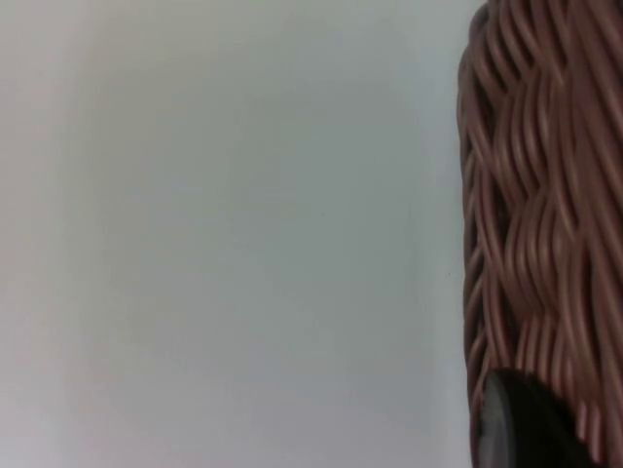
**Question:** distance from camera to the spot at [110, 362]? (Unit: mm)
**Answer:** 344mm

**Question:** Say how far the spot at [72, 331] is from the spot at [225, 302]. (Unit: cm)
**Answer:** 8.8cm

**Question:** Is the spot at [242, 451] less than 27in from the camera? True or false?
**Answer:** True

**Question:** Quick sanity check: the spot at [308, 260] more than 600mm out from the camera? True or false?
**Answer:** False

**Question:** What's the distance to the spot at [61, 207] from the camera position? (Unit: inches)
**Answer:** 14.1in

